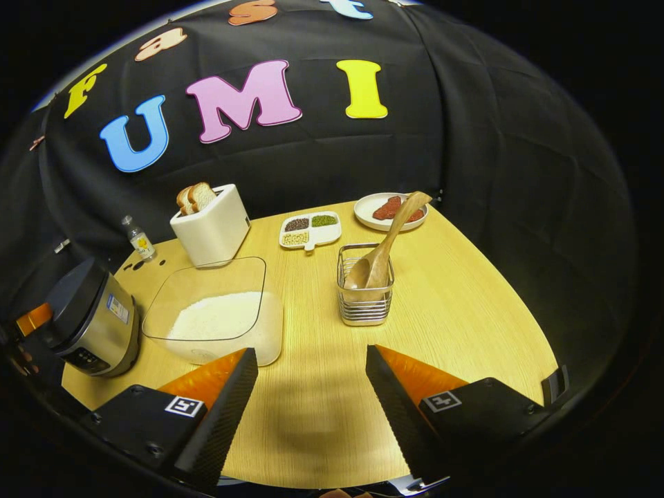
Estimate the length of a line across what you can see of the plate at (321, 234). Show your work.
Real size ~ 16.8 cm
Edges: (278, 236), (341, 226)
Size in the image = sqrt((341 - 278)**2 + (236 - 226)**2) = 64 px
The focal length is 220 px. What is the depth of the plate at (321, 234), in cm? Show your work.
Depth = focal length * real size / size in the image = 220 * 16.8 / 64 = 57.8 cm
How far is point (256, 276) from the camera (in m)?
0.399
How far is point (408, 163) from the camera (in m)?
0.775
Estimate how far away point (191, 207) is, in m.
0.467
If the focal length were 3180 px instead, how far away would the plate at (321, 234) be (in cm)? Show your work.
Depth = focal length * real size / size in the image = 3180 * 16.8 / 64 = 834.8 cm
